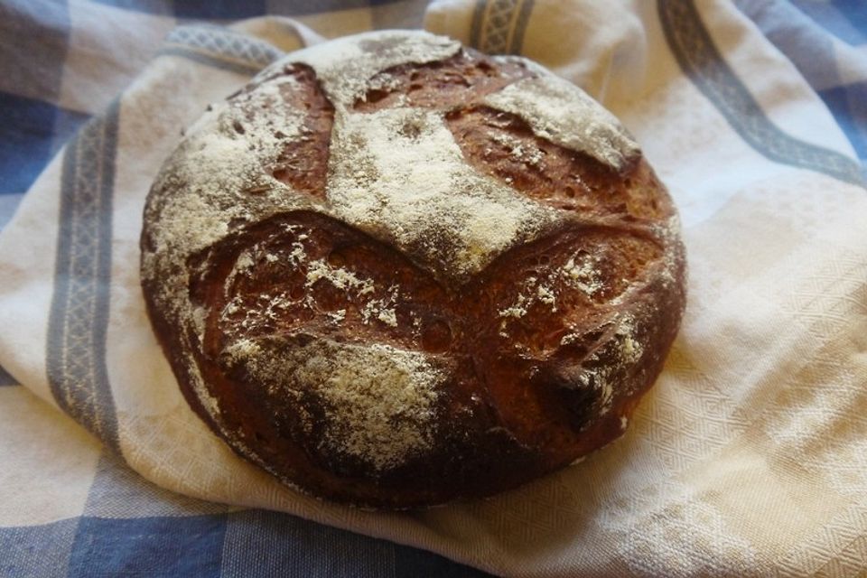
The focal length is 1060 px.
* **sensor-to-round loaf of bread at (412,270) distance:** 42.4 cm
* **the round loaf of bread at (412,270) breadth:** 22.0 cm
